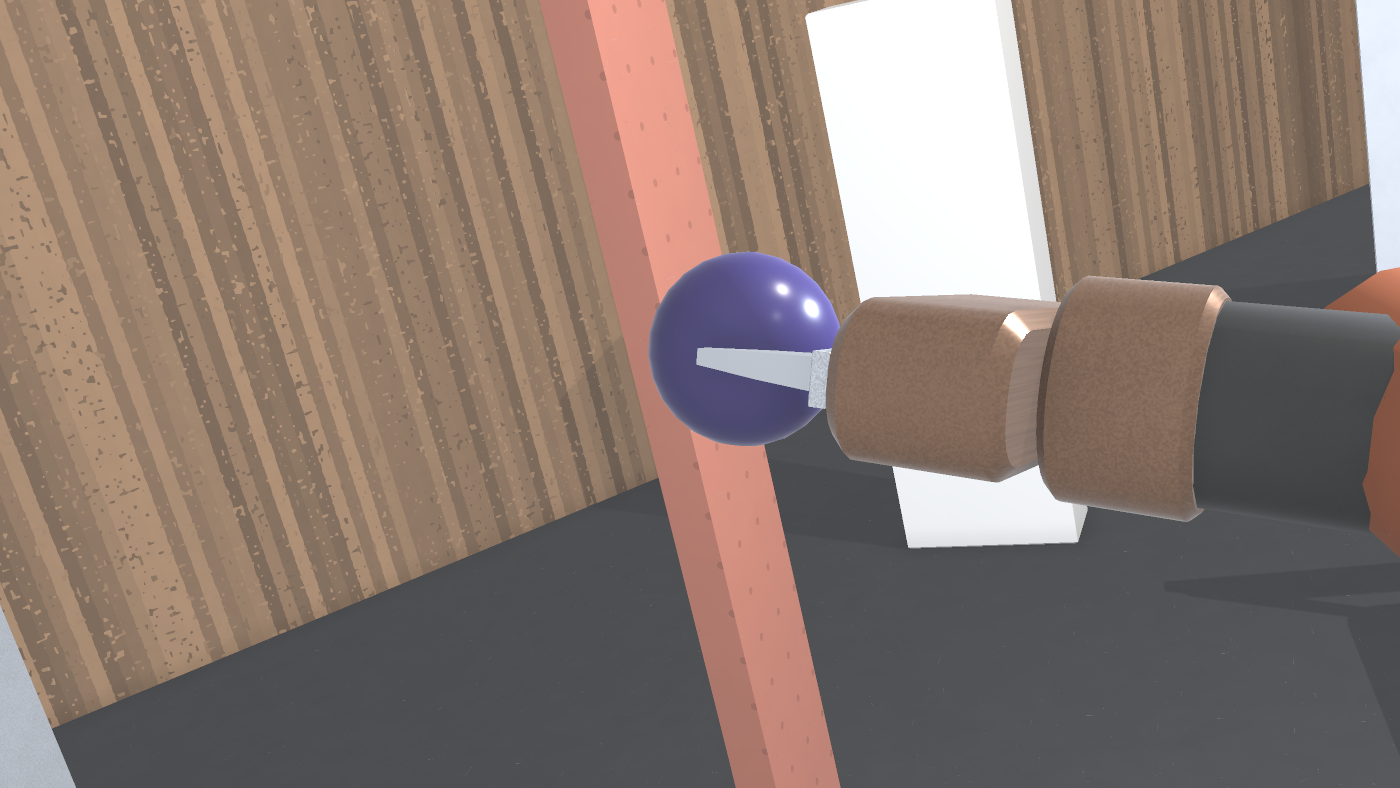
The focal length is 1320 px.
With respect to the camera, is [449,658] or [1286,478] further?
[449,658]

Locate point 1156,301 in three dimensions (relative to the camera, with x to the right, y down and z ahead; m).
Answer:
(0.127, -0.026, 0.369)

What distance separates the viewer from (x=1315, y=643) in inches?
73.16

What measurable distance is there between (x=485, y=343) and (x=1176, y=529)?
4.754 ft

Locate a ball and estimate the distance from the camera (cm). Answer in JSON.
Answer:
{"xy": [738, 319], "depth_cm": 42.3}

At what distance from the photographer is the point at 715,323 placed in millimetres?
425

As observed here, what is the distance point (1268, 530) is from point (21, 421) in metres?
2.215

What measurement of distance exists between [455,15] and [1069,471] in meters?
2.549

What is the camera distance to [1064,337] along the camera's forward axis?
0.371m

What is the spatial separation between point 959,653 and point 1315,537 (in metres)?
0.628

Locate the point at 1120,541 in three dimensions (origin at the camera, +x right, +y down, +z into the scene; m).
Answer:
(0.727, 0.255, 2.283)

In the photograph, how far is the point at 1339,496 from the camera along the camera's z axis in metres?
0.344

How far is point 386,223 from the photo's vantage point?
271.1 cm

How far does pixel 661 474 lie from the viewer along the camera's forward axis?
3.758 feet

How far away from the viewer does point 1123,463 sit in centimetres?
36.5

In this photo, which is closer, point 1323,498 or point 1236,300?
point 1323,498

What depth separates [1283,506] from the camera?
35.6 cm

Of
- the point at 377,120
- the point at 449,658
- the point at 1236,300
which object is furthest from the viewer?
the point at 1236,300
